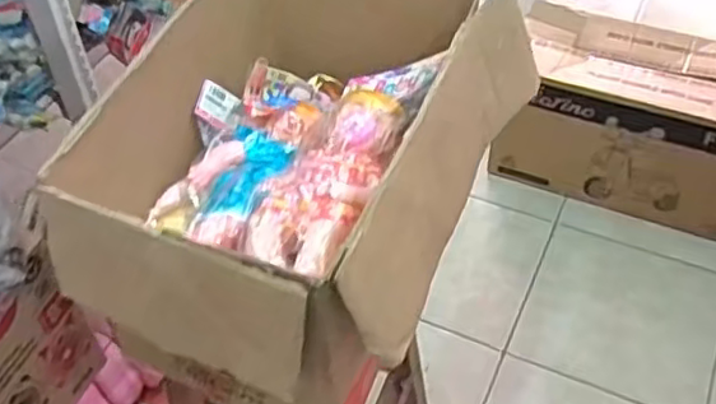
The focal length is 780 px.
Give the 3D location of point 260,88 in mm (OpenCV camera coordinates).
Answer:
(-115, -134, 905)

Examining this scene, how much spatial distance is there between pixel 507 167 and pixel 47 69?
106.8 cm

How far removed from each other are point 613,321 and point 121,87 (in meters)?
1.249

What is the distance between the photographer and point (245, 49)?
1031mm

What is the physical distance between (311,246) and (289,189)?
0.277ft

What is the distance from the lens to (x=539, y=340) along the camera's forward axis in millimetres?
1644

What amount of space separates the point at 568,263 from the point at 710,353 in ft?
1.091

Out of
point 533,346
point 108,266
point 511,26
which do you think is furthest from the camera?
point 533,346

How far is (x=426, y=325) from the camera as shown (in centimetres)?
168.8

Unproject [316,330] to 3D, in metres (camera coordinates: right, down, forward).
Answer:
(-0.035, 0.106, 0.648)

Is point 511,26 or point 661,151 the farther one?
point 661,151

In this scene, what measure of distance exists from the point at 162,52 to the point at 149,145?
0.347ft

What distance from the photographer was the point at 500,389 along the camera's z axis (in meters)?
1.586

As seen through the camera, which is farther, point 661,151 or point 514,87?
point 661,151

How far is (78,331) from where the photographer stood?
995mm

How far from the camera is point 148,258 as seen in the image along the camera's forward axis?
2.175ft

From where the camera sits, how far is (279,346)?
2.122 ft

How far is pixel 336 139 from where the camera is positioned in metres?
0.826

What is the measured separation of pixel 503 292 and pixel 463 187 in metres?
0.961

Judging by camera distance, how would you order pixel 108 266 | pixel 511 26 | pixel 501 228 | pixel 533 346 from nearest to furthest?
pixel 108 266, pixel 511 26, pixel 533 346, pixel 501 228

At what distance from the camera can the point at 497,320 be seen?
1.673 m

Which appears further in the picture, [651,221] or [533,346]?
[651,221]

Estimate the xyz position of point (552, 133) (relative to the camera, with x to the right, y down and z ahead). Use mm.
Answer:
(443, -158, 1783)
